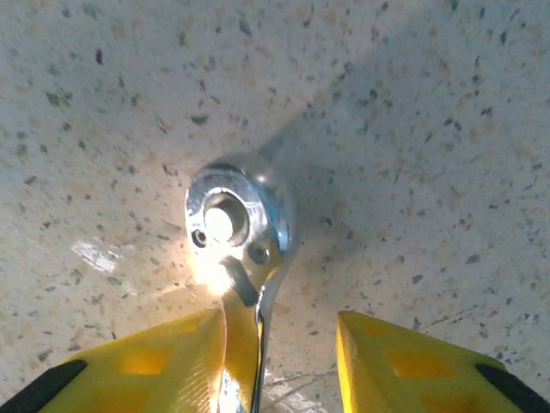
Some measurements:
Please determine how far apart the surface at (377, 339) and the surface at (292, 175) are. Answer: 4.6 centimetres
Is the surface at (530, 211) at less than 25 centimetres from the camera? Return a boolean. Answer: True
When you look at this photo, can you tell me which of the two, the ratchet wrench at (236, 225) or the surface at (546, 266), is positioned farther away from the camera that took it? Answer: The surface at (546, 266)
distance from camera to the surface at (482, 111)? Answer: 9.4 centimetres
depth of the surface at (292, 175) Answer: 9.3 centimetres
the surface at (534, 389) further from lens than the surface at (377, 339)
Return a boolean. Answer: True
